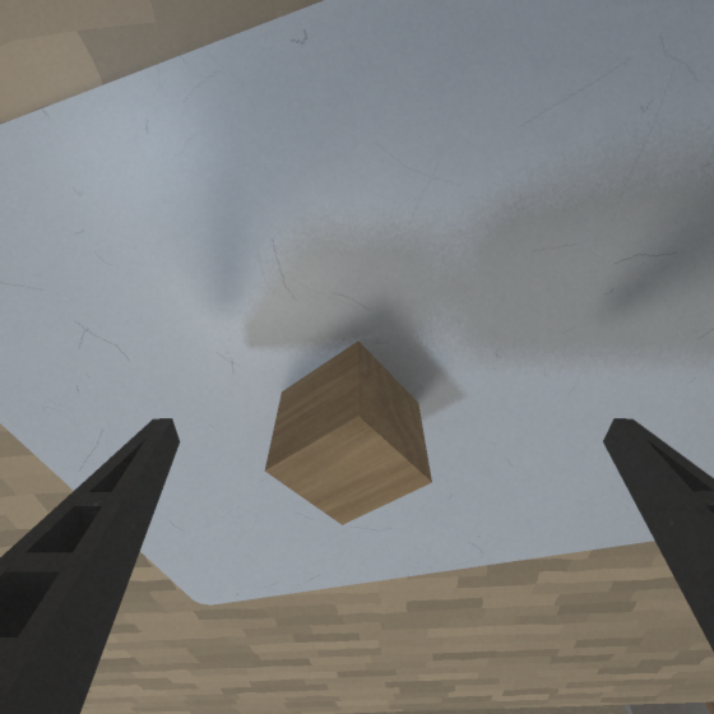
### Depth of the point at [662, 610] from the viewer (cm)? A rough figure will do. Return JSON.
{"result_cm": 25}

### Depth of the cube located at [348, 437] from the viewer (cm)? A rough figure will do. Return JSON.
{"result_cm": 11}

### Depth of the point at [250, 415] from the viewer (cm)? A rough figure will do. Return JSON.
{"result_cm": 15}

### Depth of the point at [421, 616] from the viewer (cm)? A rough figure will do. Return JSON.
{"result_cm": 25}

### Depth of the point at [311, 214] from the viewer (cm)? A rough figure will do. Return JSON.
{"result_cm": 11}

